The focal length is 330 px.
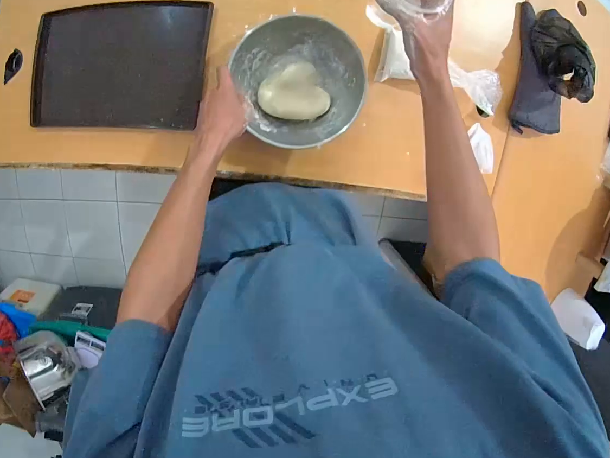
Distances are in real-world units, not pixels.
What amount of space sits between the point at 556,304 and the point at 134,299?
1122 millimetres

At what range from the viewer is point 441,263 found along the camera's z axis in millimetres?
350

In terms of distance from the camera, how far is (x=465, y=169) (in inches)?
13.73

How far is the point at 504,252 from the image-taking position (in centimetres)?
80.8

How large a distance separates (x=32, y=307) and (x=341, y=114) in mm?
1502

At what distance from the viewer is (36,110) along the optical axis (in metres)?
0.475

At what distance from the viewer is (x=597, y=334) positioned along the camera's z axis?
737mm

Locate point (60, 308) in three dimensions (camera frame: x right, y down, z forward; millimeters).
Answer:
(-1126, 357, 1199)

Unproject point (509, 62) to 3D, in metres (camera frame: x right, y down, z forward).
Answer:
(0.444, -0.368, 0.560)

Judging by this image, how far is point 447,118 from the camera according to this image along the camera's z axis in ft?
1.173

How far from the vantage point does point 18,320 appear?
3.146 feet

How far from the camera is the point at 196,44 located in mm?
493

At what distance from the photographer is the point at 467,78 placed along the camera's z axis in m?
0.535

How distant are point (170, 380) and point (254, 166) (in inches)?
17.73

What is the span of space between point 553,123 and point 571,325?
65.5cm

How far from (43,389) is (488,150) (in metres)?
1.483

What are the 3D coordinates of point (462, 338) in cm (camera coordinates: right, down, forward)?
(12.8, 8.8, 23.9)

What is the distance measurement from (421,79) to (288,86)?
0.770 ft

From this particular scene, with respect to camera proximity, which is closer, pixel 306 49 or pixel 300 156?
pixel 306 49
